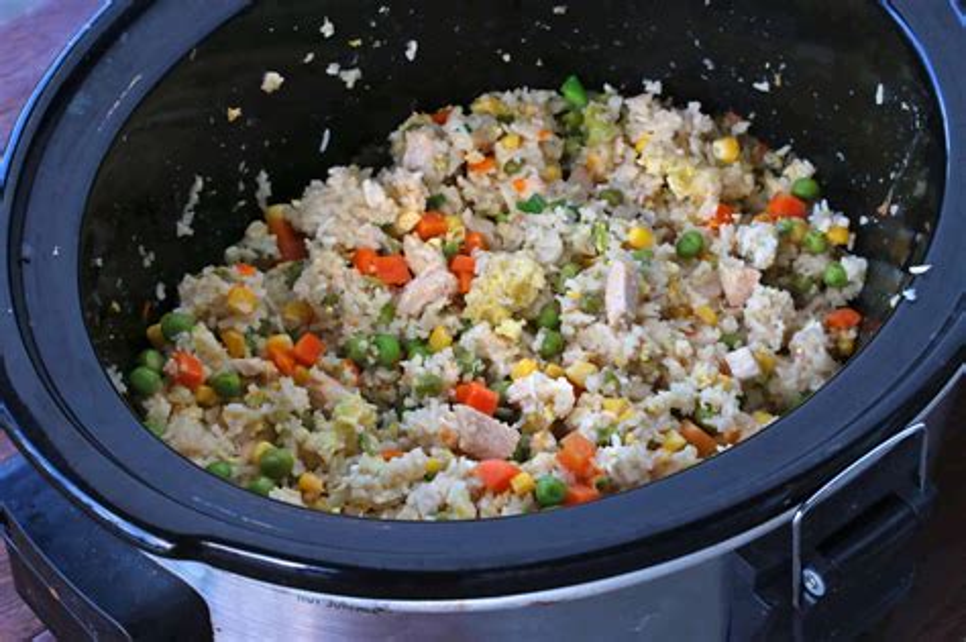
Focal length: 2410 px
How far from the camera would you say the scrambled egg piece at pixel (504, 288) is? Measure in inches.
~31.2in
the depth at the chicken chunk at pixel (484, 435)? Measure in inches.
~29.5in
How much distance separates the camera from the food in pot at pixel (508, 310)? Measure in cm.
~79.3cm
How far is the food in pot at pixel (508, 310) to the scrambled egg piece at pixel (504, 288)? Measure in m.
~0.008m
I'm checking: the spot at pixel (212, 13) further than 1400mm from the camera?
nope
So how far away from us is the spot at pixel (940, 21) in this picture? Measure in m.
~0.734m
